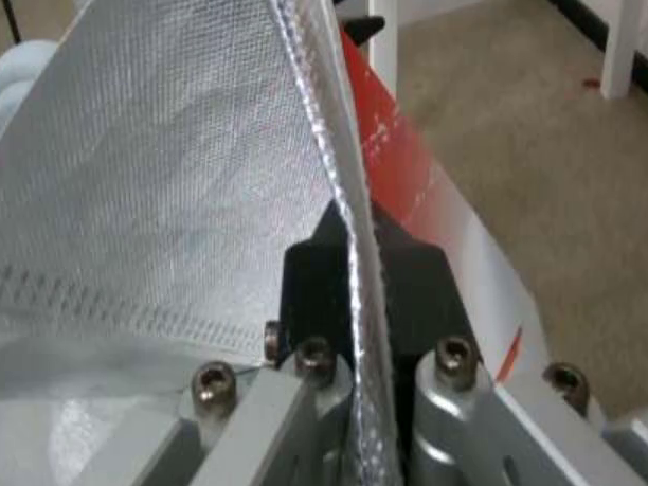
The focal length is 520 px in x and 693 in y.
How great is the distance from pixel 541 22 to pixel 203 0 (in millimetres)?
1403

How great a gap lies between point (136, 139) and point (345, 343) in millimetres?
95

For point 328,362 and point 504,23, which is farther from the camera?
point 504,23

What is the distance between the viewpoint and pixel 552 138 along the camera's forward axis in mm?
1092

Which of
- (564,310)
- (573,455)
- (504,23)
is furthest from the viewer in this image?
(504,23)

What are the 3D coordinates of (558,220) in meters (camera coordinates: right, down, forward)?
(0.436, -0.032, 0.961)

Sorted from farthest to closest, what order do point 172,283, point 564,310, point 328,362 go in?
point 564,310, point 172,283, point 328,362

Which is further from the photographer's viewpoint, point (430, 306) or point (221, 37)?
point (221, 37)

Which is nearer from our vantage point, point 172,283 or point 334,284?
point 334,284

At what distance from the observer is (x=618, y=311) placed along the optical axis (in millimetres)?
830

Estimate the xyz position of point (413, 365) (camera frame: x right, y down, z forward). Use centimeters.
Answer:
(1.7, 1.7, 9.7)

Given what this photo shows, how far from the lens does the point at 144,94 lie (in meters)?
0.154

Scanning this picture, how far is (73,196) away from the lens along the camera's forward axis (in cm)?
16.2

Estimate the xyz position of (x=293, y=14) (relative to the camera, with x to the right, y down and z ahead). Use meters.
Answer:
(-0.007, -0.039, 0.116)

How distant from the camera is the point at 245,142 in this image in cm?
16.3

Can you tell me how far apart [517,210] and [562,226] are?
8.2 centimetres

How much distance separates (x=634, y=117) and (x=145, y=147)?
46.54 inches

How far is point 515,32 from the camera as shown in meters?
1.341

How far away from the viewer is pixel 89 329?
179 millimetres

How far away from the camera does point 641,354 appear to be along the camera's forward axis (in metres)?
0.784

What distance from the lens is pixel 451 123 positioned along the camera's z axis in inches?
46.17

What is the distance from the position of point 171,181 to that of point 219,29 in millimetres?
42
